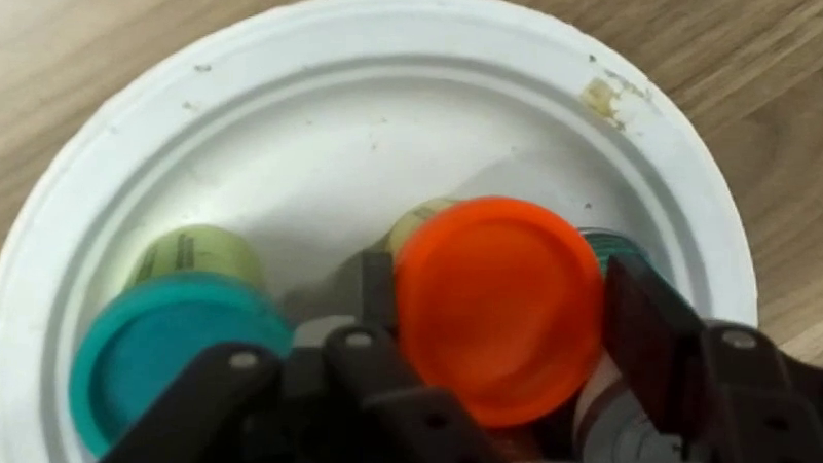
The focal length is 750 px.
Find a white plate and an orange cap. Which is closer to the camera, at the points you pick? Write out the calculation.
White plate: at (363, 129), depth ≈ 20.6 cm
Orange cap: at (501, 309), depth ≈ 16.9 cm
Compare the depths: 16.9 < 20.6
Closer to the camera: orange cap
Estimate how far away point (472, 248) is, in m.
0.17
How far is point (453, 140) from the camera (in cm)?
21.1
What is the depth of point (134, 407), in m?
0.16
